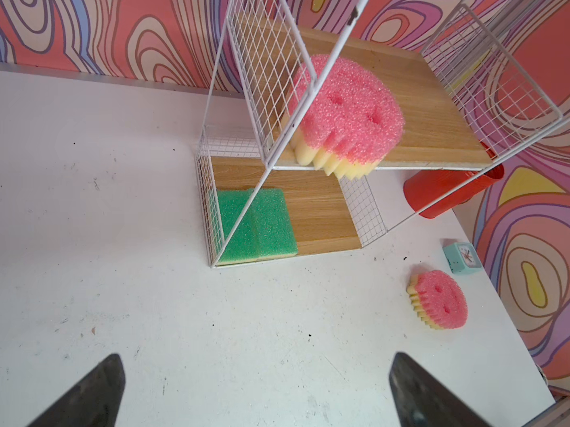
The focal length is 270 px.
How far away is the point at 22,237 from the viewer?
0.313m

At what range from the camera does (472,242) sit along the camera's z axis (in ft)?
2.501

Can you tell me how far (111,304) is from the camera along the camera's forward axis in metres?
0.327

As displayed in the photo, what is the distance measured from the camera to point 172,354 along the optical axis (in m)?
0.333

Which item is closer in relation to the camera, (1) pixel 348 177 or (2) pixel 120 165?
(1) pixel 348 177

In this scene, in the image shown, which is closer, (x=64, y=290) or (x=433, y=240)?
(x=64, y=290)

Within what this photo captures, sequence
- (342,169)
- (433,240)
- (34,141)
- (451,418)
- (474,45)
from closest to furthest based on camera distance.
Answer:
1. (451,418)
2. (342,169)
3. (34,141)
4. (433,240)
5. (474,45)

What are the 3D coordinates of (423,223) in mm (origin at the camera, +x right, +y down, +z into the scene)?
(313, 23, 664)

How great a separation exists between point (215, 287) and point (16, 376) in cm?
23.7

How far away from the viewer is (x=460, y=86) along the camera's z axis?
776 millimetres

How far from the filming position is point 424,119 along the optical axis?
0.336 meters

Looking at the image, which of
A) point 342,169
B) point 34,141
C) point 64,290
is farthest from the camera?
point 34,141

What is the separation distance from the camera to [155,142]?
0.460 metres

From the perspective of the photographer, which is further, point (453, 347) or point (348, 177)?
point (453, 347)

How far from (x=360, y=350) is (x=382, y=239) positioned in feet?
0.730

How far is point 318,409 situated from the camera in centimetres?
38.3

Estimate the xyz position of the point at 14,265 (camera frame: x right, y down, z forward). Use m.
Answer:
(-0.335, 0.061, 0.298)

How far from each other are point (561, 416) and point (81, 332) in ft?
2.776

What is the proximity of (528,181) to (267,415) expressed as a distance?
0.706 meters

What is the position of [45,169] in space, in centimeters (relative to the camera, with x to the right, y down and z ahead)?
(-35.2, -6.1, 36.0)

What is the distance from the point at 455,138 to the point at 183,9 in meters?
0.472

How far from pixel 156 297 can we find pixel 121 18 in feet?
1.455

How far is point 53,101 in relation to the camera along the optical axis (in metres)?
0.410
